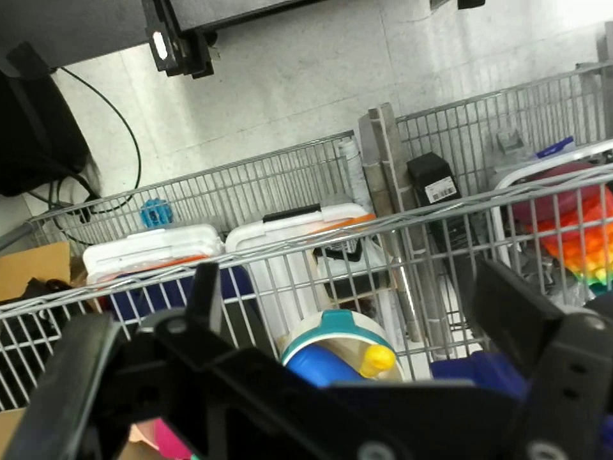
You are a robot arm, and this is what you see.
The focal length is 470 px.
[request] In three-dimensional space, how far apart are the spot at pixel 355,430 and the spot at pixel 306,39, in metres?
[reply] 1.111 m
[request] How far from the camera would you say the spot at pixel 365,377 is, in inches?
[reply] 18.1 in
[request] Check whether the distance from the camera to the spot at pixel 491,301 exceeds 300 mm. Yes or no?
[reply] no
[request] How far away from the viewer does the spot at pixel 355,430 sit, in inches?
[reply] 3.1 in
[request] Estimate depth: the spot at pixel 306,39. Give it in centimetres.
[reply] 108.4 cm
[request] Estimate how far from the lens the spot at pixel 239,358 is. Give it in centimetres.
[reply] 10.1 cm
